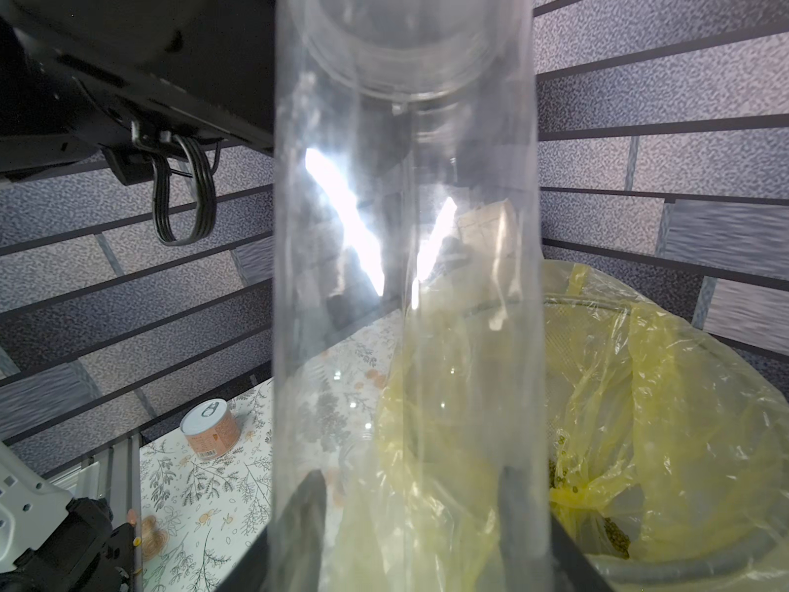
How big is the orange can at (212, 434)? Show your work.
Actual size ≈ 9.5 cm
Endpoints: (197, 404), (222, 454)
Size in the image = √((222 - 197)² + (454 - 404)²) = 56 px
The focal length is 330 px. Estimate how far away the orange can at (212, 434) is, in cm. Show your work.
Depth = focal length × actual size / size in the image = 330 × 9.5 / 56 = 56.0 cm
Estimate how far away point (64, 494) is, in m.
0.351
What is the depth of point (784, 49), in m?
0.355
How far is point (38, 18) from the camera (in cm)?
6.4
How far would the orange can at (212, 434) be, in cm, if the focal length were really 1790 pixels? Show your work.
Depth = focal length × actual size / size in the image = 1790 × 9.5 / 56 = 303.7 cm
